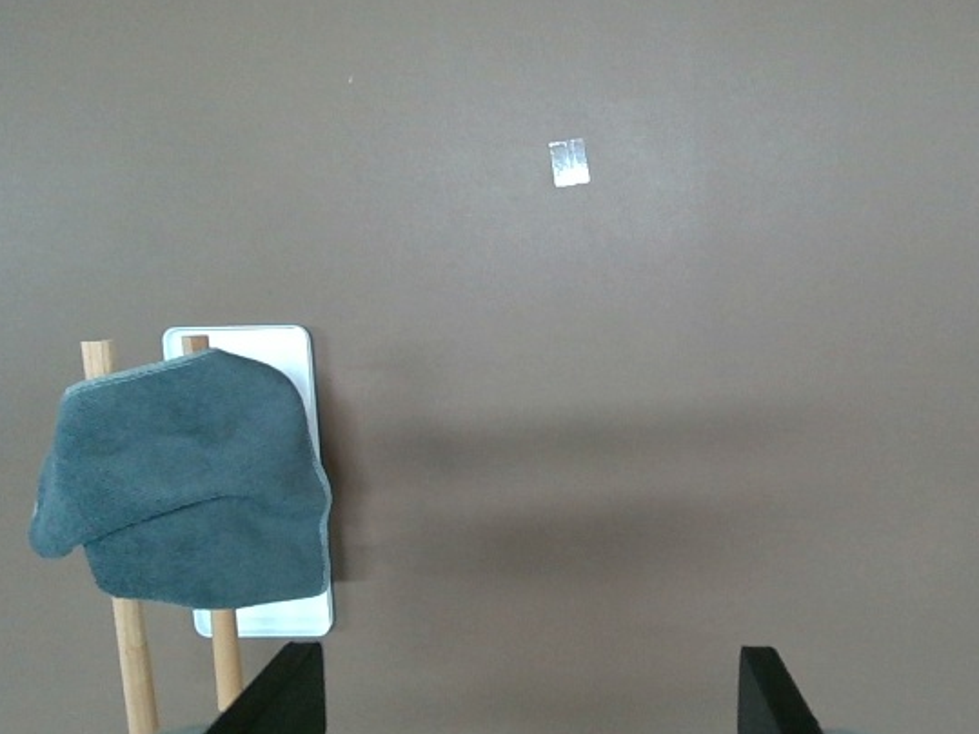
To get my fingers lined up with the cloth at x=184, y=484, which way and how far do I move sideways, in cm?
Something like 21.5 centimeters to the left.
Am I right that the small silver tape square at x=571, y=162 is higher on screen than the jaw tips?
Yes.
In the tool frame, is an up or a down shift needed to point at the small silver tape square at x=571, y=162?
Shift up.
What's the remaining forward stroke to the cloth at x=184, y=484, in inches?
9.2 inches in the pointing direction.
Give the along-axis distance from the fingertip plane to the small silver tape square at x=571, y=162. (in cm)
About 34.4 centimeters.
